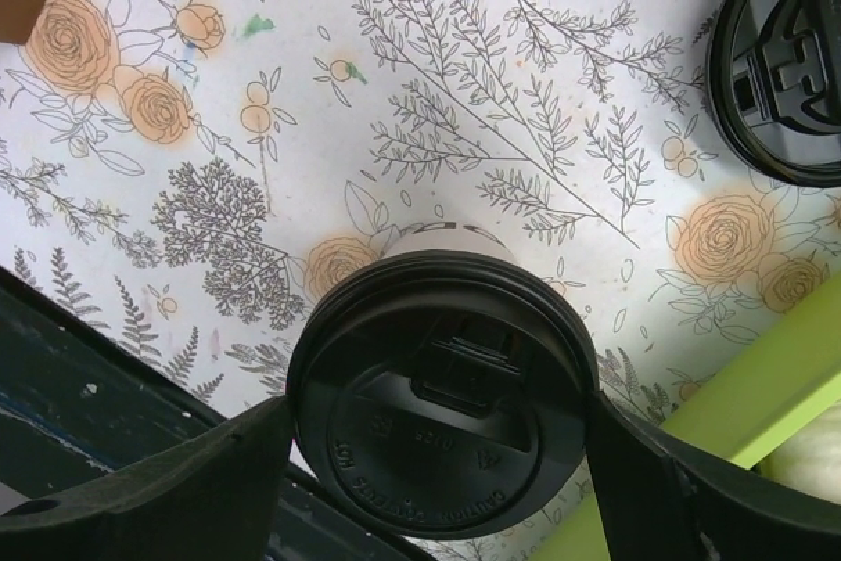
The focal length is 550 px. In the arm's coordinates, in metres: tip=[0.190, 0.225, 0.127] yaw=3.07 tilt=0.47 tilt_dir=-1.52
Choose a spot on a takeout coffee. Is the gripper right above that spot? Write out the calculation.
Takeout coffee: pixel (414, 471)
Going straight down, the gripper lands at: (437, 408)
Offset right in the image ≈ -0.006 m
Offset up in the image ≈ -0.022 m
Image right, in the arm's axes = (cos(yaw), sin(yaw)) = (cos(3.07), sin(3.07)) = (-0.997, 0.072)
Image up, in the arm's axes = (-sin(yaw), cos(yaw)) = (-0.072, -0.997)
Move = offset right × image right + offset up × image up = -0.006 × (-0.997, 0.072) + (-0.022) × (-0.072, -0.997) = (0.008, 0.022) m
Target = tip + move = (0.190, 0.225) + (0.008, 0.022) = (0.198, 0.247) m
Distance to move = √(0.008² + 0.022²) = 0.023 m
Lined up (within 0.02 m)? 0.023 ≥ 0.02, so no
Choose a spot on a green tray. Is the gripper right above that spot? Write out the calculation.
Green tray: pixel (776, 403)
Going straight down, the gripper lands at: (437, 408)
Offset right in the image ≈ 0.119 m
Offset up in the image ≈ -0.023 m
Image right, in the arm's axes = (cos(yaw), sin(yaw)) = (cos(3.07), sin(3.07)) = (-0.997, 0.072)
Image up, in the arm's axes = (-sin(yaw), cos(yaw)) = (-0.072, -0.997)
Move = offset right × image right + offset up × image up = 0.119 × (-0.997, 0.072) + (-0.023) × (-0.072, -0.997) = (-0.117, 0.031) m
Target = tip + move = (0.190, 0.225) + (-0.117, 0.031) = (0.073, 0.256) m
Distance to move = √((-0.117)² + 0.031²) = 0.121 m
Lined up (within 0.02 m)? 0.121 ≥ 0.02, so no
